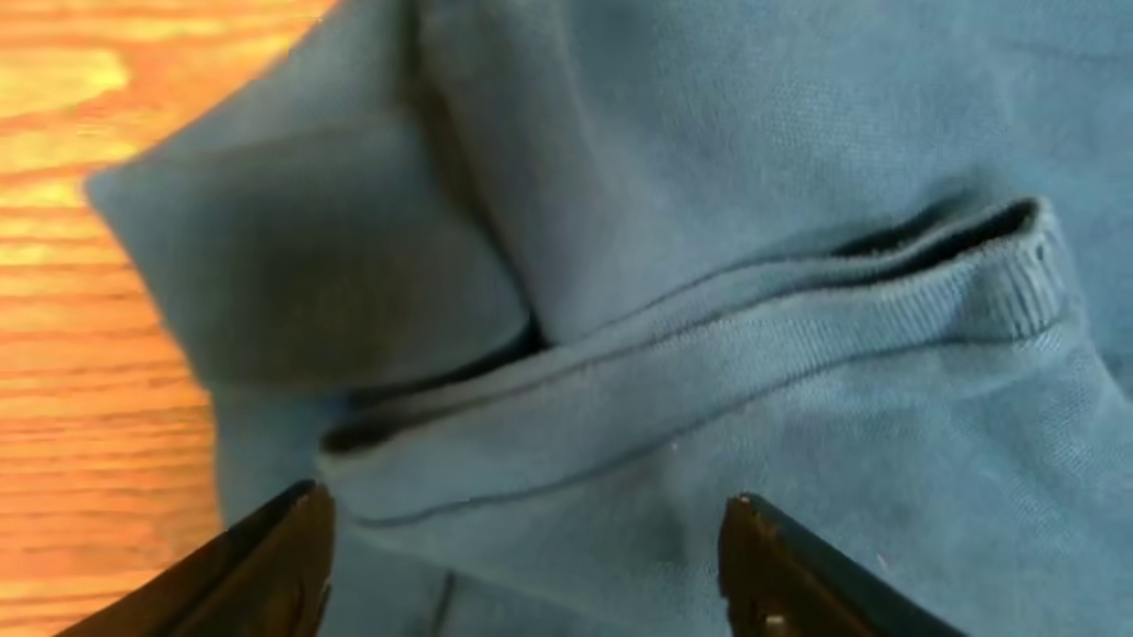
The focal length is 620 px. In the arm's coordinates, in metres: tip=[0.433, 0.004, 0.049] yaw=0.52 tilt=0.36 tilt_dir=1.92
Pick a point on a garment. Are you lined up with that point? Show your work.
Garment: at (645, 232)
Going straight down, the gripper lands at: (518, 454)
Offset right in the image ≈ 0.025 m
Offset up in the image ≈ 0.044 m
Image right, in the arm's axes = (cos(yaw), sin(yaw)) = (cos(0.52), sin(0.52)) = (0.868, 0.497)
Image up, in the arm's axes = (-sin(yaw), cos(yaw)) = (-0.497, 0.868)
Move = offset right × image right + offset up × image up = 0.025 × (0.868, 0.497) + 0.044 × (-0.497, 0.868) = (0.000, 0.051) m
New position = tip + move = (0.433, 0.004) + (0.000, 0.051) = (0.433, 0.055) m
Distance to move = √(0.000² + 0.051²) = 0.051 m
Lined up (within 0.02 m)? 0.051 ≥ 0.02, so no
